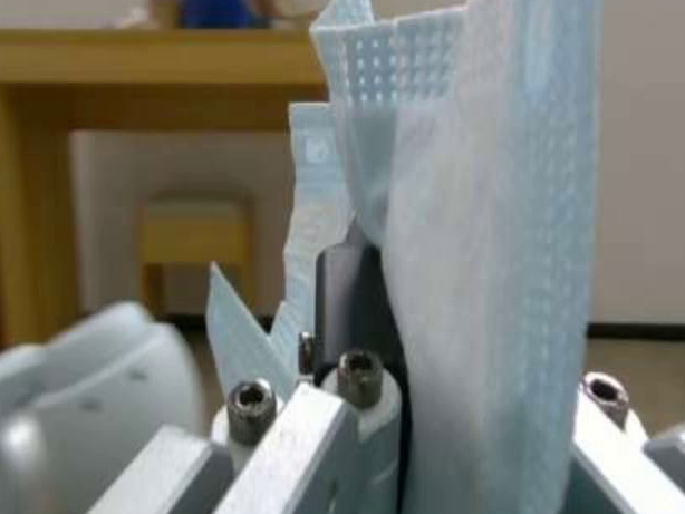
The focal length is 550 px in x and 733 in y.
- farther from camera (the surface at (21, 229) vs the surface at (169, 166)): surface at (169, 166)
- the surface at (40, 259) range from camera (cm): 156
- distance from the surface at (40, 259) to the surface at (673, 41) (cm): 203
